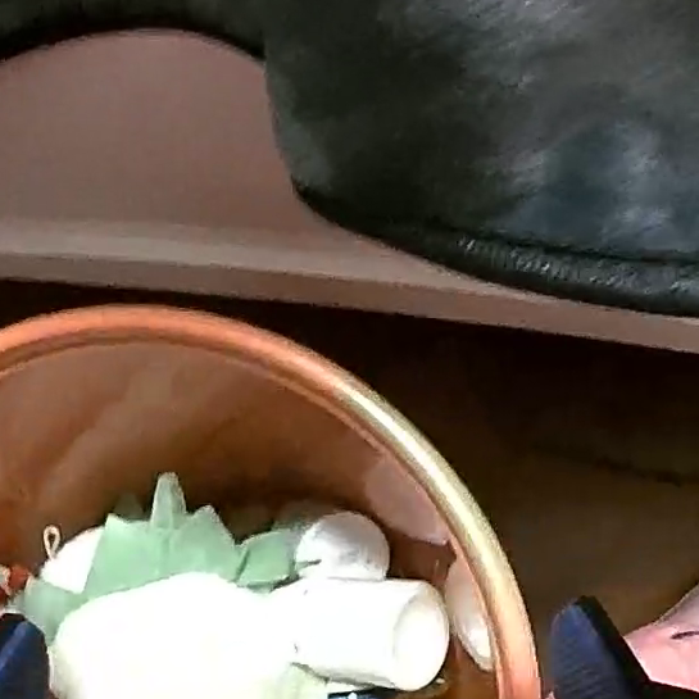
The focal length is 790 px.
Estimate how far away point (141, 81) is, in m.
0.218
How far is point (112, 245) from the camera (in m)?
0.353
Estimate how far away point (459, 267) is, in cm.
13.8
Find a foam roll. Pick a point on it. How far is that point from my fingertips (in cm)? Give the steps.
Where the fingertips would meet: at (306, 636), depth ≈ 12.9 cm
Foam roll: at (345, 630), depth ≈ 29.2 cm
Forward = object depth - fingertip depth = 29.2 - 12.9 = 16.3 cm
Right of the fingertips ≈ 1.6 cm
Down from the fingertips ≈ 4.3 cm
Straight-line distance = √(forward² + right² + down²) = √(16.3² + 1.6² + 4.3²) = 16.9 cm
